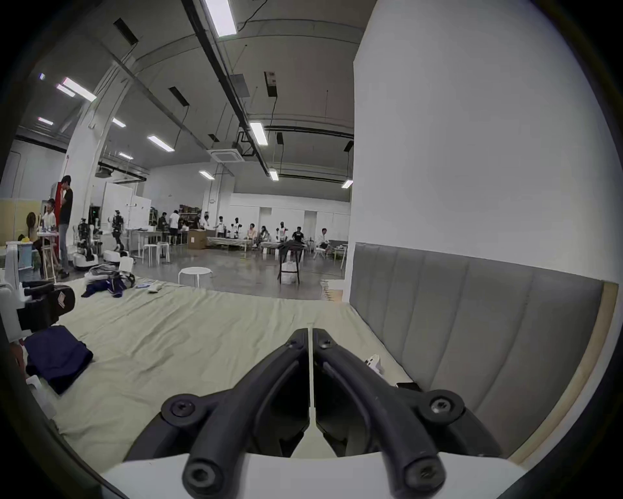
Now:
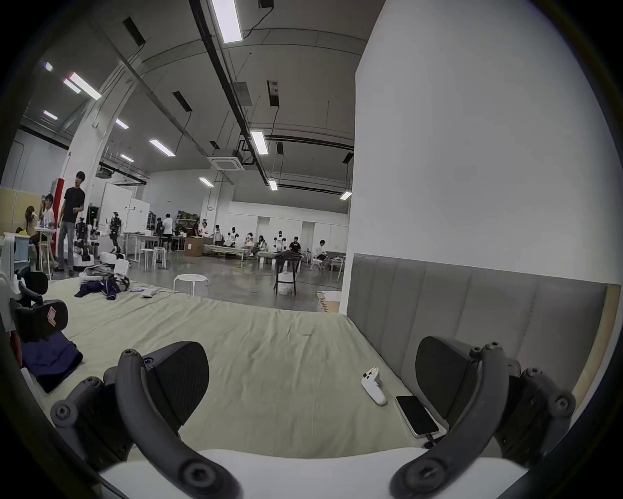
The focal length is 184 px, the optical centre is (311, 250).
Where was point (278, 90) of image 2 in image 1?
[276, 81]
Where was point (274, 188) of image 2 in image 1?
[276, 178]
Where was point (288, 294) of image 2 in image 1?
[292, 283]
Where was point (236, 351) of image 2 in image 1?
[241, 341]
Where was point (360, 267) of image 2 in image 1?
[361, 256]
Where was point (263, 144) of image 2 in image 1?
[263, 134]
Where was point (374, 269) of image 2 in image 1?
[375, 258]
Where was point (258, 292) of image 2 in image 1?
[262, 283]
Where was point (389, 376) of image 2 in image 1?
[390, 363]
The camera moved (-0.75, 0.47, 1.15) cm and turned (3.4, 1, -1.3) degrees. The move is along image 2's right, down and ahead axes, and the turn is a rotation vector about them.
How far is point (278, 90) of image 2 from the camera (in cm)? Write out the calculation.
Same point in image 1: (276, 81)
Lens distortion: too large to triangulate
Depth ~ 401.6 cm
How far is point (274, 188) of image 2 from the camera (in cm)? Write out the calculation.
Same point in image 1: (276, 178)
Lens distortion: small
With the camera's turn undone = (276, 178) rotated by (-3.4, -1, 1.3) degrees = (275, 189)
Disparity in x = 275 - 274 = 1 px, too small to triangulate
Depth ~ 744.6 cm
